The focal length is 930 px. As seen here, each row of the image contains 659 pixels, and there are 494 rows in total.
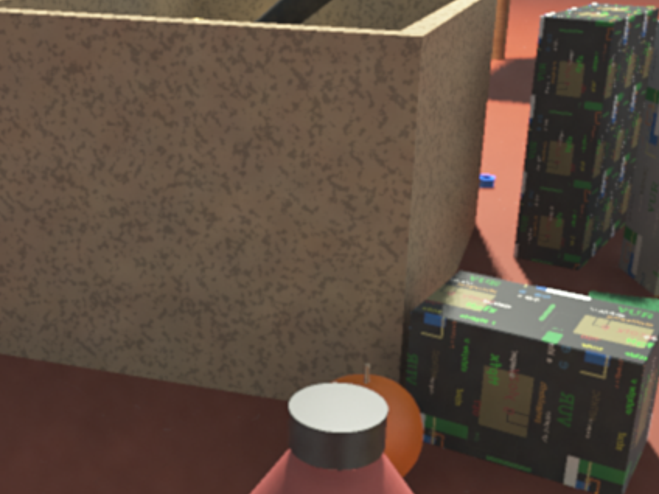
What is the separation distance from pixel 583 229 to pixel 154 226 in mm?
391

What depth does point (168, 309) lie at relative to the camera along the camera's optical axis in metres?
0.562

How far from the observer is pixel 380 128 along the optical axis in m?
0.492

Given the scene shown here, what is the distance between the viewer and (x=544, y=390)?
0.475 meters

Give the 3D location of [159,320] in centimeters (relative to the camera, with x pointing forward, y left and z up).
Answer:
(56.6, 10.5, -4.5)

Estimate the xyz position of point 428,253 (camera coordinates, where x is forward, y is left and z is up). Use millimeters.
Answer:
(594, -63, -5)

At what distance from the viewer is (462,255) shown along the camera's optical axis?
2.677ft

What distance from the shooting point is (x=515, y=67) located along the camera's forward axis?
6.175 feet

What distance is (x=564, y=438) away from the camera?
477mm

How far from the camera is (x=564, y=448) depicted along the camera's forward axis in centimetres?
47.9

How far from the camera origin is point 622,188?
34.41 inches

